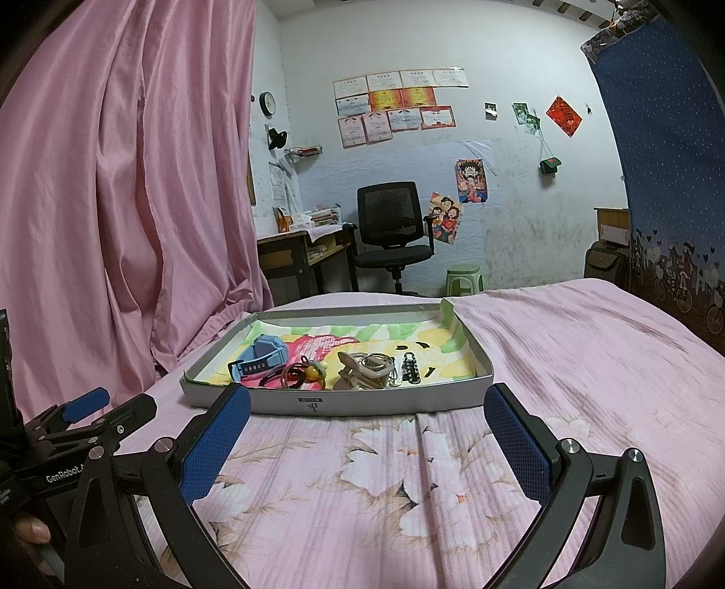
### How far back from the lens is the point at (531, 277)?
6.8 feet

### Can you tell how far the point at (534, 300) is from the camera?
1.6 feet

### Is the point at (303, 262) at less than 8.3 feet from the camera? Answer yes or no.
yes

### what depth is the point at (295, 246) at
3.6 feet

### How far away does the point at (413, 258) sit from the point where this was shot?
5.4 feet

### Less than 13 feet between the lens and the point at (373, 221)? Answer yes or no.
yes

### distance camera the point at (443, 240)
6.9 feet

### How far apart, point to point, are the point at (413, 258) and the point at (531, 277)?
4.0 feet

